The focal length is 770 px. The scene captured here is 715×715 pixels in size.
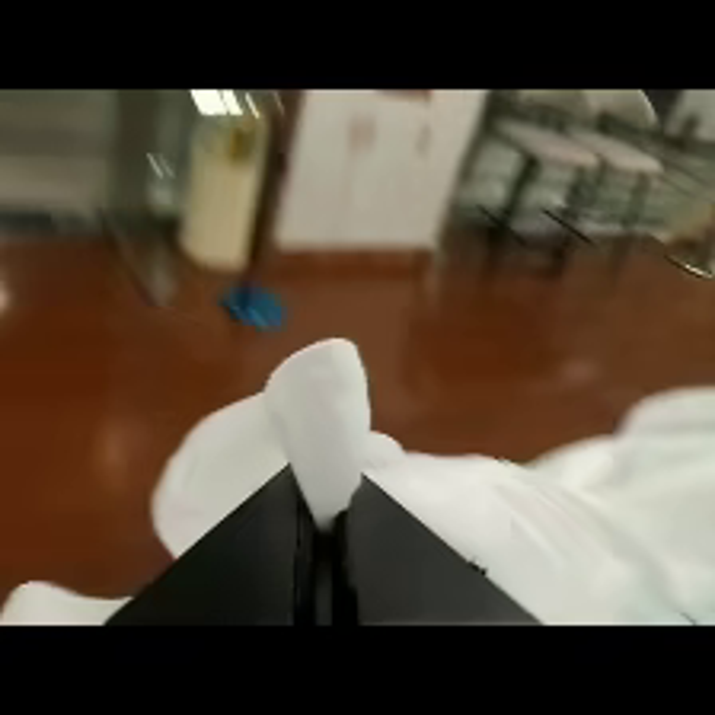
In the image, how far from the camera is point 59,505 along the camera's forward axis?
986 millimetres

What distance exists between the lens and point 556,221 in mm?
2804

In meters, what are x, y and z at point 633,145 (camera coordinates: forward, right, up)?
(2.785, 1.091, 0.818)

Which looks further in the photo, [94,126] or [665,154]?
[665,154]

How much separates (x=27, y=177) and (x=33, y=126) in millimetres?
120

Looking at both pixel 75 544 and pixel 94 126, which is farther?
pixel 94 126

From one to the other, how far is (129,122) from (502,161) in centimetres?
130.3

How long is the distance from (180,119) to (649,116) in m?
1.735

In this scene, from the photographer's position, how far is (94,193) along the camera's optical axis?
6.362ft

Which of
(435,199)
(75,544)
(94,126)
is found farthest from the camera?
(435,199)

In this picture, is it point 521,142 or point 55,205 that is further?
point 521,142

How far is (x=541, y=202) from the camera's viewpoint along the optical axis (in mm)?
2749

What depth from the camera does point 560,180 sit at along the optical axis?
2.724 metres

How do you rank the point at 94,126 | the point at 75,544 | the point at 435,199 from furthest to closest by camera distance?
the point at 435,199
the point at 94,126
the point at 75,544

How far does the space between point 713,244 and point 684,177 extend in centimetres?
29.0

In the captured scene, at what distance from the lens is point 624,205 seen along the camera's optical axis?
2.868 meters

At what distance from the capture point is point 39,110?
1808 millimetres

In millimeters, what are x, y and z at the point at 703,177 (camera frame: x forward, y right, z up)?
(2927, 1414, 737)

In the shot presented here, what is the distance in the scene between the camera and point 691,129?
110.62 inches

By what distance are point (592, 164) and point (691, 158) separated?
1.655ft

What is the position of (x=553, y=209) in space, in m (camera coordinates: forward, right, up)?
(2.778, 0.799, 0.584)

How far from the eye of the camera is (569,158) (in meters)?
2.604

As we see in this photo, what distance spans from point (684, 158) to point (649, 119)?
246 millimetres
